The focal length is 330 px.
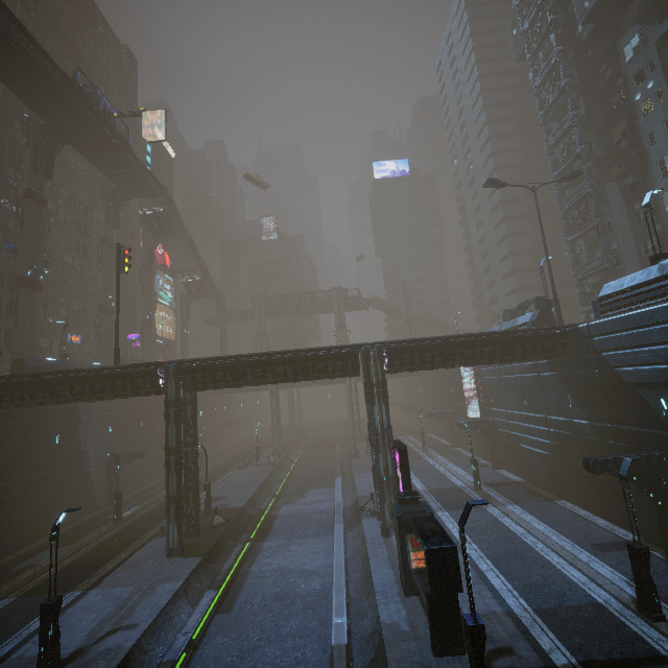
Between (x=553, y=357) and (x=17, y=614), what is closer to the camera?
(x=17, y=614)

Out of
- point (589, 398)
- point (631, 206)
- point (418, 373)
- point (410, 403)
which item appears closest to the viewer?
point (589, 398)

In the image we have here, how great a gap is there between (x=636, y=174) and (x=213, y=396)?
66301 mm

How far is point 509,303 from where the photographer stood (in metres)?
55.3

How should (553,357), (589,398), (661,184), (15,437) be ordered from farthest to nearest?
(661,184) > (15,437) > (553,357) > (589,398)

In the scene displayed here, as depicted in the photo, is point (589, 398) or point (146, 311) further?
point (146, 311)

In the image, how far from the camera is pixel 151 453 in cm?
4150

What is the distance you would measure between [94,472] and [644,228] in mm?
56516

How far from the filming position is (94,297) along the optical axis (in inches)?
1964

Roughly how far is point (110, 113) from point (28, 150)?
877 cm

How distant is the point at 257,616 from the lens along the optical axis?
16203 mm

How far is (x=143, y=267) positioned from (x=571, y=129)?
58460mm

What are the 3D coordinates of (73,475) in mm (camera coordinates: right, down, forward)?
(-22818, 12392, 29266)

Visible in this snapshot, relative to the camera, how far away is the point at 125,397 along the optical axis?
2311 cm

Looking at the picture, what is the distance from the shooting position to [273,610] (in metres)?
16.5

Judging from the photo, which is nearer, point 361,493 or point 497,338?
point 497,338

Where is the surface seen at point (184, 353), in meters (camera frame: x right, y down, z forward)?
(-28.15, 3.63, 62.78)

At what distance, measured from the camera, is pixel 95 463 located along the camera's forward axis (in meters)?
32.0

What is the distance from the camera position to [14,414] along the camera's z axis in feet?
80.1

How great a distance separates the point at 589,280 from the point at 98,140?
186 ft

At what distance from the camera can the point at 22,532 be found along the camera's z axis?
24.5 metres

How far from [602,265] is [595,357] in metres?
19.3

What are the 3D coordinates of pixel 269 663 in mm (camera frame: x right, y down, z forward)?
(-2558, 13125, 13312)
